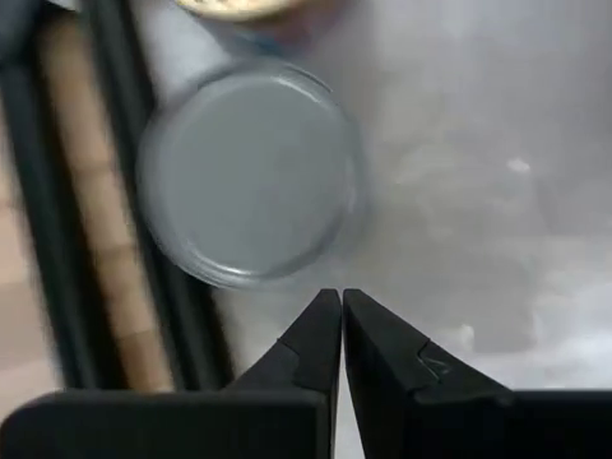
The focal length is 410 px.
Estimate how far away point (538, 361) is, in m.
0.164
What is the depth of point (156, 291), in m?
0.188
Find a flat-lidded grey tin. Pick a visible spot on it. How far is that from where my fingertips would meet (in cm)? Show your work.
Where the fingertips would meet: at (341, 306), depth: about 11.0 cm
Flat-lidded grey tin: at (250, 161), depth: about 15.4 cm
Ahead = object depth - fingertip depth = 15.4 - 11.0 = 4.4 cm
Right of the fingertips: about -3.0 cm
Down from the fingertips: about -4.6 cm
Straight-line distance = sqrt(ahead^2 + right^2 + down^2) = sqrt(4.4^2 + (-3.0)^2 + (-4.6)^2) = 7.0 cm
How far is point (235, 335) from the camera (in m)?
0.191
